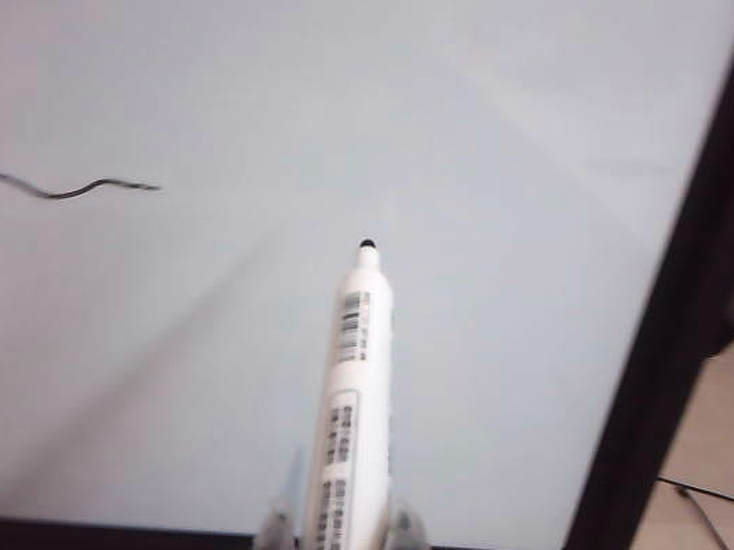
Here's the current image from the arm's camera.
Prompt: How far is the spot at pixel (x=642, y=101) from me, looking through this camera? Roughly is fine.
Response: Roughly 11 inches from the viewpoint.

Prompt: Estimate depth: the pen @ (x=353, y=410). Roughly is fine.
Response: Its depth is about 4 inches.

Prompt: the depth at the spot at pixel (x=130, y=369)? Roughly is fine.
Response: The spot at pixel (x=130, y=369) sits about 14 inches away.

Prompt: which one closer to camera, the spot at pixel (x=156, y=55) or the spot at pixel (x=252, y=403)?
Response: The closer one is the spot at pixel (x=156, y=55).

